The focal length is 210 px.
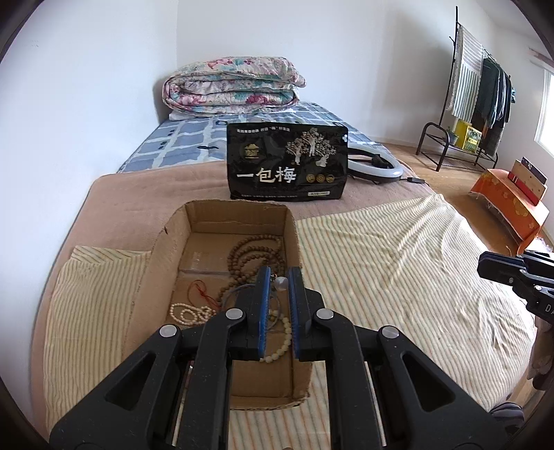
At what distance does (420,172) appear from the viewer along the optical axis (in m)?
1.399

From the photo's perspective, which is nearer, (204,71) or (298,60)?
(204,71)

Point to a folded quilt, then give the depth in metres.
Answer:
(232, 86), 0.912 metres

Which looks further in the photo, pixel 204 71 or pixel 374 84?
pixel 374 84

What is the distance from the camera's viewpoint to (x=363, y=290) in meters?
0.275

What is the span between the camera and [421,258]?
0.320 metres

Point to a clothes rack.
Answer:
[477, 104]

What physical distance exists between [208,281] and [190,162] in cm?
40.2

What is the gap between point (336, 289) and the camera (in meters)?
0.275

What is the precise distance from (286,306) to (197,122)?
3.094ft

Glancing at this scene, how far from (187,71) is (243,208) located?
91.6cm

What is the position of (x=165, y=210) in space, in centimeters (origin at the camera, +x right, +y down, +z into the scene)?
(-22.2, -1.6, 38.0)

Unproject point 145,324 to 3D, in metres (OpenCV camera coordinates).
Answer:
(-0.142, 0.115, 0.177)

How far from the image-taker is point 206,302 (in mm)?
244

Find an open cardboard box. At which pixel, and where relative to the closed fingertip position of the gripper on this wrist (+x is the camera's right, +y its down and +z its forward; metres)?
(163, 256), offset (-0.148, 0.015, 0.114)

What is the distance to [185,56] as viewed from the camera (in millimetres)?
1058

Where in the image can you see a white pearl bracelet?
(188,313)

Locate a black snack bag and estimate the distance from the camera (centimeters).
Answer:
[287, 166], 39.8 centimeters

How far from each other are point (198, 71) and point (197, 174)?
69.5 centimetres

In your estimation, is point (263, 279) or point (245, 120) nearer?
point (263, 279)

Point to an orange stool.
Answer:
[509, 204]

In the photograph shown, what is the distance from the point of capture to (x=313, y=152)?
39.2 centimetres

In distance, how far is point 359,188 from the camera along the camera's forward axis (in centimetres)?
48.6
